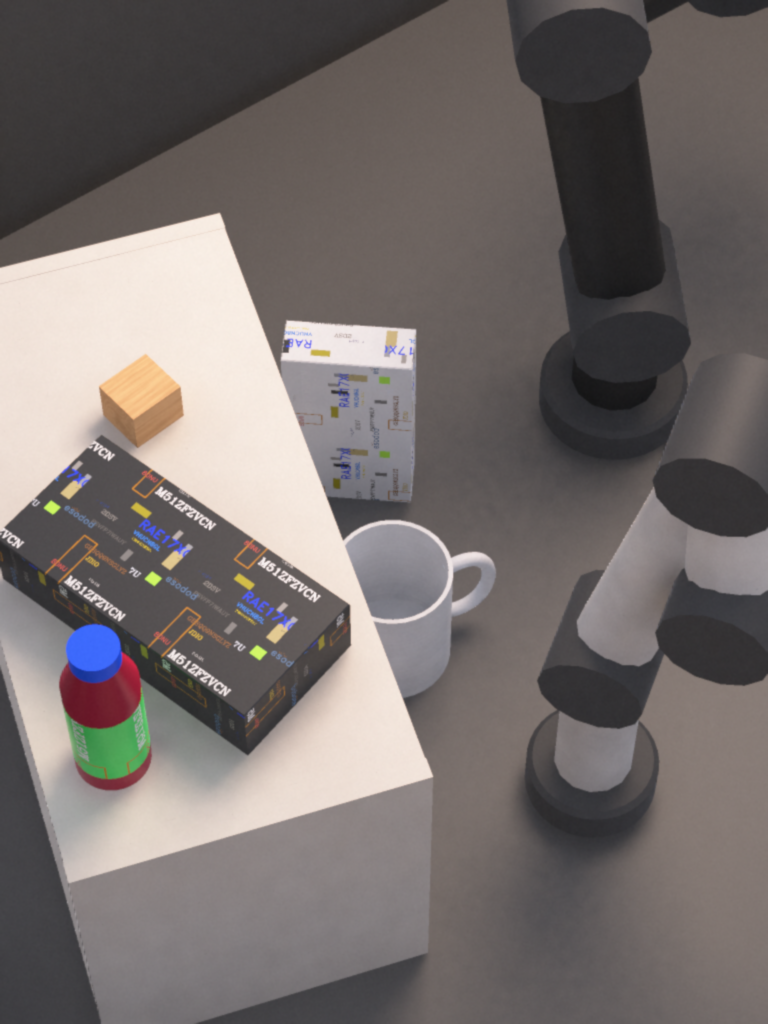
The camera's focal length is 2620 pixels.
Please tell me the depth of point <466, 601> as seen from the camera. Measure in m.
=> about 1.87 metres
Depth comparison between the mug at <409, 587> and the box at <176, 592>: which is farther?
=> the mug
Can you tell how far the bottle at <104, 710> is from the camera? Measure in m.
=> about 1.47 metres
Measure how far the box at <176, 592> and point <514, 509> are from each other. Measure in m.
=> about 0.45 metres
What's the depth to point <260, 49>? Measure in m.
=> about 2.17 metres
Please compare point <97, 277> and point <124, 745> and say which is nearer to the camera.
=> point <124, 745>
what's the real distance the bottle at <104, 710> to the mug at <409, 587>
Measure in m.
=> about 0.46 metres
what is distance of point <611, 729> to the camera
Measure in m.
=> about 1.71 metres
